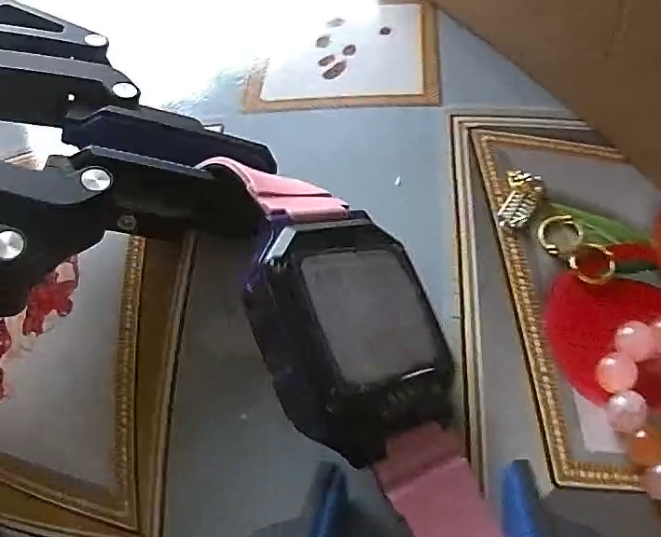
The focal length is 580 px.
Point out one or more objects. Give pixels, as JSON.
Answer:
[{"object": "watch", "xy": [356, 328]}]

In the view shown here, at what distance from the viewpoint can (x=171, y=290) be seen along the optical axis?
0.484 ft

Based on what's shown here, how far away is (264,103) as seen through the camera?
17.7 cm

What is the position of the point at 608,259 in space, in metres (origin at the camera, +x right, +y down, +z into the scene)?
(0.070, -0.004, 0.134)

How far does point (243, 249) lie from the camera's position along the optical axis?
15.0 cm

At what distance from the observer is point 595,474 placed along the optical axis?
111mm

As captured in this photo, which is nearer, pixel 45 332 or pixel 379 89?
pixel 45 332

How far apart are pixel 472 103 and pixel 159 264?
101 mm

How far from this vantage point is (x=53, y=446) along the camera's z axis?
0.432 feet

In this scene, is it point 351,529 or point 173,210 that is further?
point 173,210

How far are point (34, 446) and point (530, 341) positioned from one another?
129 millimetres

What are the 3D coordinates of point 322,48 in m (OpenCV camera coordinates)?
(-0.005, -0.075, 0.187)

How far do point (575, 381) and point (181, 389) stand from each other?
0.307ft

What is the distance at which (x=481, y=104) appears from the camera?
16.5 cm

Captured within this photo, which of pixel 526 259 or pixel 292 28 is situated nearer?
pixel 526 259

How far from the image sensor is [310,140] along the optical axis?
0.546 ft

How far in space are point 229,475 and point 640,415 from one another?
94 mm

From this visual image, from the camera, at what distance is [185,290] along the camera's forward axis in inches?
5.77
